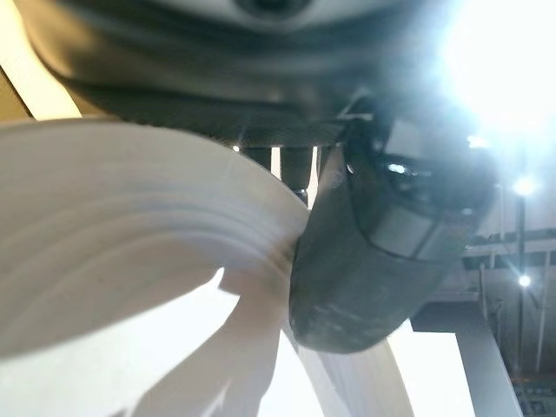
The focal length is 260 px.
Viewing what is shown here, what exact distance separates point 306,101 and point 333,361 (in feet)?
0.28

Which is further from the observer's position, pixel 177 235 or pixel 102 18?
pixel 177 235

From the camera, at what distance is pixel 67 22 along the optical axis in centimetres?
5.1

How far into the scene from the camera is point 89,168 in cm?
7.5

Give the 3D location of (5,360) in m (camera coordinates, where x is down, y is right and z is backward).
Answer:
(0.034, -0.067, -0.060)

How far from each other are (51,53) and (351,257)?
0.08 m

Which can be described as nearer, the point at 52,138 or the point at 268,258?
the point at 52,138

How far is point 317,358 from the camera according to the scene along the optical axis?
95mm

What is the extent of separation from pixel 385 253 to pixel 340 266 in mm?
13

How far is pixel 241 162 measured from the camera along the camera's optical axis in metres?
0.09

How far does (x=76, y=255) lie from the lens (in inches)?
2.98

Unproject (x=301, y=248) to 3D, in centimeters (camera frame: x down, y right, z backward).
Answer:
(0.9, 0.4, -8.4)

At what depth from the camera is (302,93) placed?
62 mm

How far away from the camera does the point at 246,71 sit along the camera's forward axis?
0.202ft

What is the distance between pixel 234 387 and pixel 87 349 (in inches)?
1.65

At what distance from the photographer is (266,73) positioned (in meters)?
0.06

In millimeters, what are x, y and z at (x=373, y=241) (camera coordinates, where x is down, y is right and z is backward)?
(5, 20, -62)

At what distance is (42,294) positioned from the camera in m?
0.07

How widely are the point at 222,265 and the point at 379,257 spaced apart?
0.06 meters
